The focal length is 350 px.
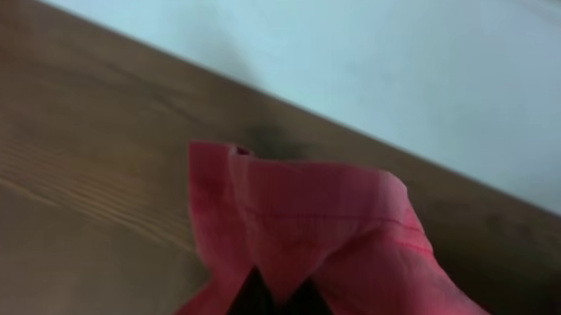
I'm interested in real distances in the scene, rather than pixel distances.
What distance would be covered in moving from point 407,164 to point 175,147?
18.41 inches

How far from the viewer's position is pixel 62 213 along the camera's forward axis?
497 millimetres

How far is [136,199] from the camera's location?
53.7cm

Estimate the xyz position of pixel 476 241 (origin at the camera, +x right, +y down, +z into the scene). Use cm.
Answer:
(39.1, 16.9, 69.0)

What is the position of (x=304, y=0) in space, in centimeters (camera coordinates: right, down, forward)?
(3.5, -23.7, 52.4)

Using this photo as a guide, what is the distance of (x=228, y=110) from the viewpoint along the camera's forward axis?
2.174 feet

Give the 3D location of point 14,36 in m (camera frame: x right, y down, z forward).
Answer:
(-0.471, -0.214, 0.606)

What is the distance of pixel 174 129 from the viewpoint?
61.2 centimetres

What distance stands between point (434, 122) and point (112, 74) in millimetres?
603

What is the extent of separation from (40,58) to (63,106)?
0.112 m

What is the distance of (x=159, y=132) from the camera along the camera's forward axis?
23.62 inches

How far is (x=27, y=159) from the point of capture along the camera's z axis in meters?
0.517

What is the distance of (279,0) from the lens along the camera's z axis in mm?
533

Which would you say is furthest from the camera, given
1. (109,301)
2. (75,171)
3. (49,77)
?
(49,77)

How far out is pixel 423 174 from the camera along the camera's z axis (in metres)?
0.731

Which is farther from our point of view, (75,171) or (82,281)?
(75,171)

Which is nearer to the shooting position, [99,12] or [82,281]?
[82,281]

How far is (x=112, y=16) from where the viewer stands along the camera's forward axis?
645mm

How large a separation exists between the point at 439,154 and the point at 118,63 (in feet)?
2.175

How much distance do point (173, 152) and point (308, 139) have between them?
0.840ft

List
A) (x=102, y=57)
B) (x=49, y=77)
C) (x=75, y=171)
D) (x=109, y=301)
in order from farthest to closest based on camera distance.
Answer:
(x=102, y=57)
(x=49, y=77)
(x=75, y=171)
(x=109, y=301)

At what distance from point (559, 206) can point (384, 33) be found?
0.611 m

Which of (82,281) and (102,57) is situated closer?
(82,281)
